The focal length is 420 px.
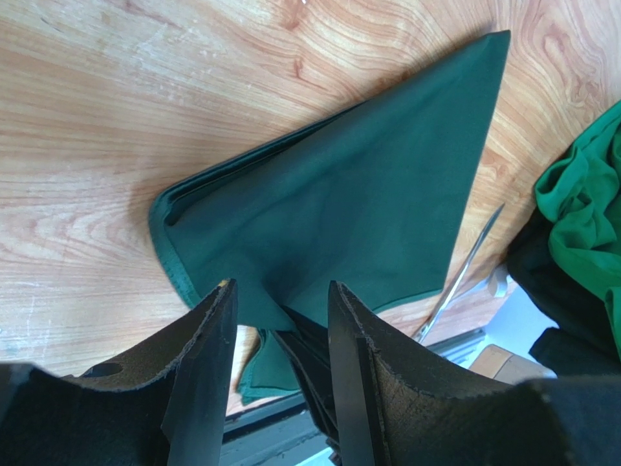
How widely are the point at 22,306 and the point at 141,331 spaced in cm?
6.4

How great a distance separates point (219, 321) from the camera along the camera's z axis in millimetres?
101

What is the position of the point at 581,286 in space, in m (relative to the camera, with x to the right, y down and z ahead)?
(0.337, 0.067, 0.540)

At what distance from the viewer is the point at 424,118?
0.268 metres

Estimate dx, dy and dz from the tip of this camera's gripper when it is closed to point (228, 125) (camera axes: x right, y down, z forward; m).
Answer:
(-0.025, -0.066, 0.027)

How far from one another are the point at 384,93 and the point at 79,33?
0.504 ft

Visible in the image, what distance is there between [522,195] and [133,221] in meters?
0.466

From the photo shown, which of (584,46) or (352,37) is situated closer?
(352,37)

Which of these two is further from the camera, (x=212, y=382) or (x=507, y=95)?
(x=507, y=95)

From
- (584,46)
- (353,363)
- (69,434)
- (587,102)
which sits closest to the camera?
(69,434)

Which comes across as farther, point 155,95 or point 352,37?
point 352,37

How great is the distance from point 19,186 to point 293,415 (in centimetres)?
36.4

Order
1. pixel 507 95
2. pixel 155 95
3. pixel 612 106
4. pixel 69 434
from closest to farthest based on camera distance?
pixel 69 434, pixel 155 95, pixel 507 95, pixel 612 106

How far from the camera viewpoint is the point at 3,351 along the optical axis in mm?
164

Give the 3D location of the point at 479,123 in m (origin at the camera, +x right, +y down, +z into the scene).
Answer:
(0.121, -0.079, 0.311)

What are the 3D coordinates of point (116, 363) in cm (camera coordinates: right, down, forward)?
(-3.6, 2.4, 7.5)

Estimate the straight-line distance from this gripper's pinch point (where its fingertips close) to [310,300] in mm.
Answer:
151

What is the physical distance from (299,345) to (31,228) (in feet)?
0.519

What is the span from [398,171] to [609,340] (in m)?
0.390

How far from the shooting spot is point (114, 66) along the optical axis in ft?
0.435

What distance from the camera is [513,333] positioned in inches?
32.62

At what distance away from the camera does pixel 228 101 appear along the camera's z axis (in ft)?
0.554

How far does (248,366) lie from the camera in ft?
1.008

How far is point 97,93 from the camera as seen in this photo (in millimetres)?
134

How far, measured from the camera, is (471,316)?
0.710 meters

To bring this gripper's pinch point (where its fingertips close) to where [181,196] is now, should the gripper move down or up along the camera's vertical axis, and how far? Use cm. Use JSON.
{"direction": "up", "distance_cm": 3.6}

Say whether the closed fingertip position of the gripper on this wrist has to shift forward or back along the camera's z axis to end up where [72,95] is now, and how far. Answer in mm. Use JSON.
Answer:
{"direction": "back", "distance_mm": 20}
